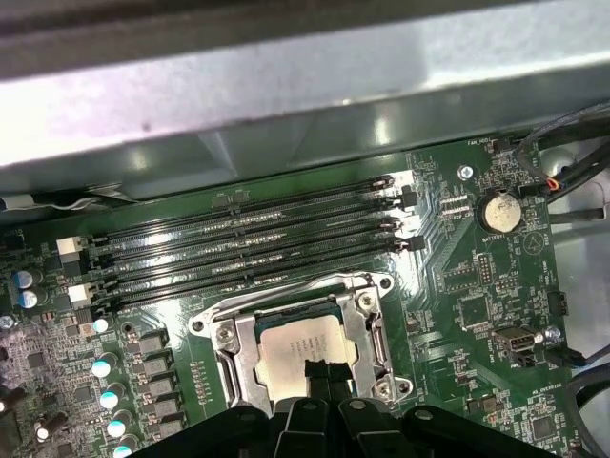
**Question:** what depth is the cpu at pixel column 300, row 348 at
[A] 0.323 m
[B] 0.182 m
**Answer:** B

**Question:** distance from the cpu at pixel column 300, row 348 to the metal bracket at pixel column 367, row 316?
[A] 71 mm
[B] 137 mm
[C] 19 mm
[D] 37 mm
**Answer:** D

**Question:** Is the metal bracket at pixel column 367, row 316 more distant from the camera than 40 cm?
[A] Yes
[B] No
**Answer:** B

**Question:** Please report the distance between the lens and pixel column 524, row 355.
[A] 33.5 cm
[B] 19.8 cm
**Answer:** B

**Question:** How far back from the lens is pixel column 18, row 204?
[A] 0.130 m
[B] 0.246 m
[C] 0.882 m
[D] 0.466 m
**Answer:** A

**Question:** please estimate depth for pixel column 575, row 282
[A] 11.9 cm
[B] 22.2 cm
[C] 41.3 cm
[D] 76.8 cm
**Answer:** B

